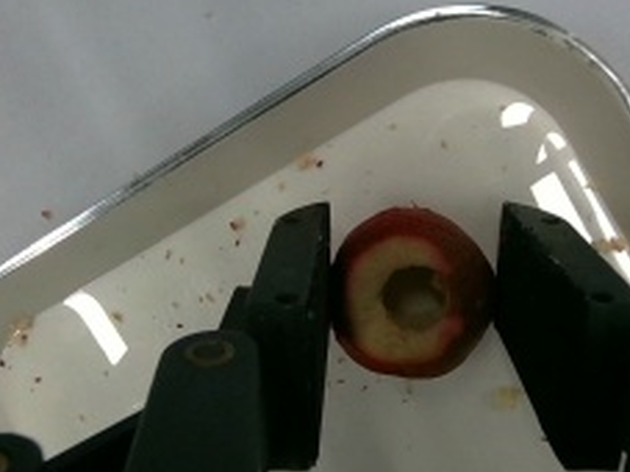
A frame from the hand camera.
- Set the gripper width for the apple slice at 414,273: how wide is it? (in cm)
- 2.2 centimetres
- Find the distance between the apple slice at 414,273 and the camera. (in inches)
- 3.3 inches
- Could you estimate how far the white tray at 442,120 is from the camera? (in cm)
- 11.5 centimetres
